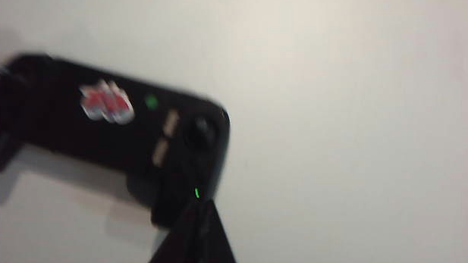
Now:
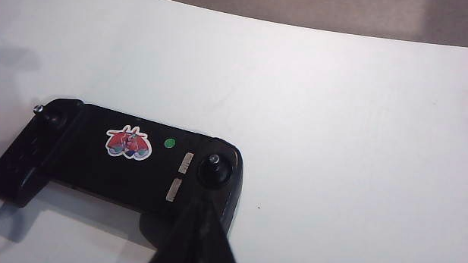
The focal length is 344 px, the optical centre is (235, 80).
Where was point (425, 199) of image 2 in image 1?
[407, 151]
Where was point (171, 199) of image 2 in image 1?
[159, 165]
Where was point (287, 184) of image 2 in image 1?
[274, 139]
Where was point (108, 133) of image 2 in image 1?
[84, 94]
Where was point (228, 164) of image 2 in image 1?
[215, 126]
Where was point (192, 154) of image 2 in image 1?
[176, 114]
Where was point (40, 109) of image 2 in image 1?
[6, 69]
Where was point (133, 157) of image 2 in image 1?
[115, 121]
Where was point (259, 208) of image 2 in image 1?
[246, 163]
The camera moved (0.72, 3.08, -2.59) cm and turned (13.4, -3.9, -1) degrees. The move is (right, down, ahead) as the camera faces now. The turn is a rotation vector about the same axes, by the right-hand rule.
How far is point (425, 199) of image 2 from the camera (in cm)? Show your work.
Match in image 1: (407, 151)
Lens distortion: small
Without the rotation = (407, 151) rotated by (-13.4, 3.9, 1) degrees = (451, 249)
Parallax in y = 249 - 199 = 50 px
Pixels from centre = 249 - 80 = 169 px
Depth = (focal length * move down - pixels from centre * move ahead) / parallax = (344 * 3.08 - 169 * (-2.59)) / 50 = (1059.52 - (-437.71)) / 50 = 1497.23 / 50 = 29.9 cm
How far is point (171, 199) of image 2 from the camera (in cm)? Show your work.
Match in image 1: (159, 165)
Lens distortion: small
Without the rotation = (159, 165) rotated by (-13.4, 3.9, 1) degrees = (175, 254)
Parallax in y = 254 - 199 = 55 px
Pixels from centre = 254 - 80 = 174 px
Depth = (focal length * move down - pixels from centre * move ahead) / parallax = (344 * 3.08 - 174 * (-2.59)) / 55 = (1059.52 - (-450.66)) / 55 = 1510.18 / 55 = 27.5 cm
